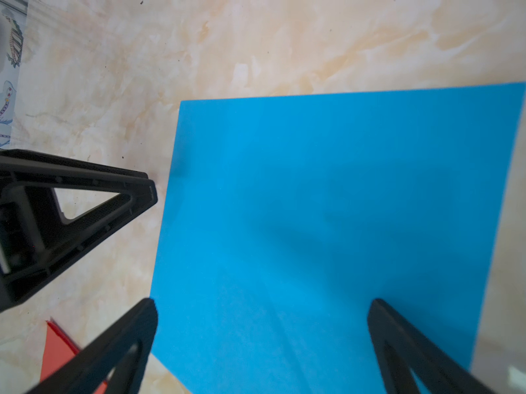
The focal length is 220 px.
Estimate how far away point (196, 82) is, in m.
0.17
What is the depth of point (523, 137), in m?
0.08
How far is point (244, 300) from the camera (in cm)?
13.1
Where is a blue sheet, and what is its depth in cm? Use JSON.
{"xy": [334, 199], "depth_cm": 10.9}
